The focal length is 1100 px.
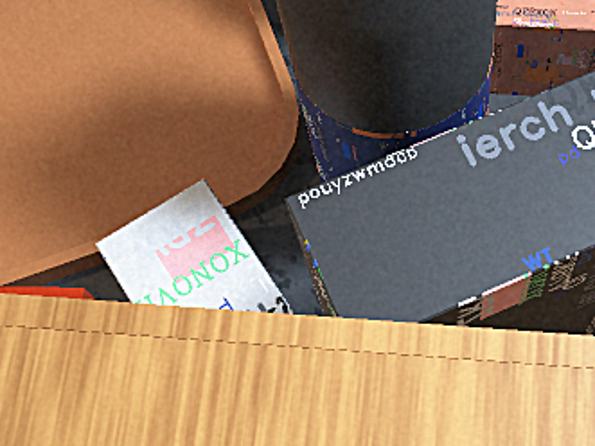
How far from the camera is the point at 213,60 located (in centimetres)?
65.9

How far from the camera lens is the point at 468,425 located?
0.240m

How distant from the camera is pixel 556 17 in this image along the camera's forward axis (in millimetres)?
560

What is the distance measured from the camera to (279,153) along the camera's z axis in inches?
24.23

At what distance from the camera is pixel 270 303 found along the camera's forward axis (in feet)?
1.724
